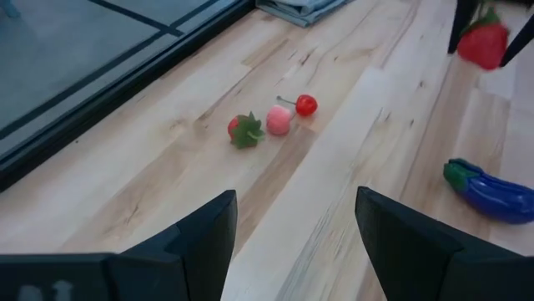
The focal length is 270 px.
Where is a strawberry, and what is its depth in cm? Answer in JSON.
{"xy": [482, 43], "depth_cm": 20.0}
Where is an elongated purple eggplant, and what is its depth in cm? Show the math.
Location: (499, 197)
Opposite edges: (480, 211), (495, 178)
Span in pixels = √((495 - 480)² + (211 - 178)²) = 36 px
Actual span ≈ 3.2 cm
Distance = focal length · actual span / span in pixels = 270 · 3.2 / 36 = 24.0 cm
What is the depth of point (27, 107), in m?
1.553
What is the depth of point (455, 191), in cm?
25.8
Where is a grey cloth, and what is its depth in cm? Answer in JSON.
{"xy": [304, 17], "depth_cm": 43.0}
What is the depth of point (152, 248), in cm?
6.1
